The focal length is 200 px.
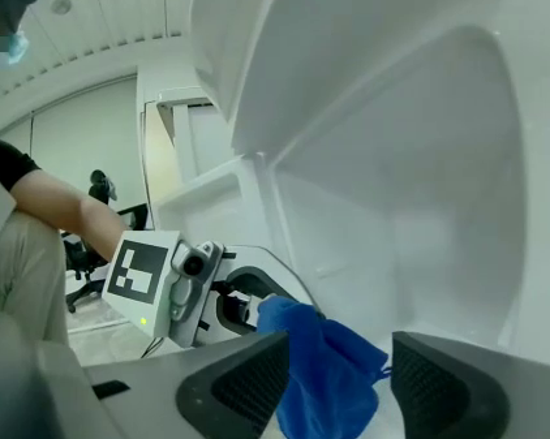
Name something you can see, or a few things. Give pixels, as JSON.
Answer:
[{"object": "white cabinet", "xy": [437, 171]}]

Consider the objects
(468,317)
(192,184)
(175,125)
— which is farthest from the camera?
(175,125)

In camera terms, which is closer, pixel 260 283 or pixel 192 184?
pixel 260 283

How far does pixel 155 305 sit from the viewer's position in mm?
151

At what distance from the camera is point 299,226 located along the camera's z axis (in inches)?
10.16

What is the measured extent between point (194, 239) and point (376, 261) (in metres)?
0.36

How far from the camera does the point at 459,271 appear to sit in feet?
0.56

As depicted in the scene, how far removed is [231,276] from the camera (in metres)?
0.18

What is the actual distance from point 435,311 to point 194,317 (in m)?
0.32

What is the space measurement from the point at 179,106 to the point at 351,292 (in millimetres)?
804

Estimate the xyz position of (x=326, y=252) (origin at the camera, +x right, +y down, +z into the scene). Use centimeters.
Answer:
(7.0, 4.5, 26.1)

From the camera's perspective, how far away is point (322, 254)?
260 millimetres

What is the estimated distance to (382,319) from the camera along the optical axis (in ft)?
0.84

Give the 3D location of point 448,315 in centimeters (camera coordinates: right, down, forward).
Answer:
(23.8, 13.7, 18.5)

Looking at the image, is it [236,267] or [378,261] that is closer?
[236,267]

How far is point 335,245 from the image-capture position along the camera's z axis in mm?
263

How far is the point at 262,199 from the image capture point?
0.26 metres

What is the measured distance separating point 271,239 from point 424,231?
211mm
